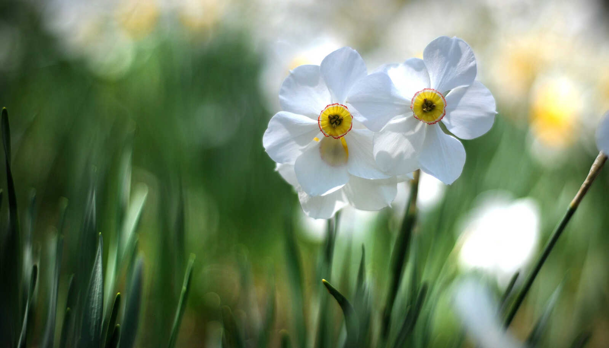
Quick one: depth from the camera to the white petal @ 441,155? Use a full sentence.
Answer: Seen from the camera, the white petal @ 441,155 lies at a depth of 0.223 m.
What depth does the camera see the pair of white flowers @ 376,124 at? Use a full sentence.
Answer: In camera coordinates, the pair of white flowers @ 376,124 has a depth of 0.220 m.
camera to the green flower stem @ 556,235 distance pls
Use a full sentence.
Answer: The green flower stem @ 556,235 is at a depth of 0.226 m.
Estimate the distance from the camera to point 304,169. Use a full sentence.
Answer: Point 304,169 sits 0.227 m from the camera.
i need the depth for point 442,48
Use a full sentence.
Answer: In camera coordinates, point 442,48 has a depth of 0.223 m.
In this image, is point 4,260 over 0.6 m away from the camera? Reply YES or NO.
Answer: NO.
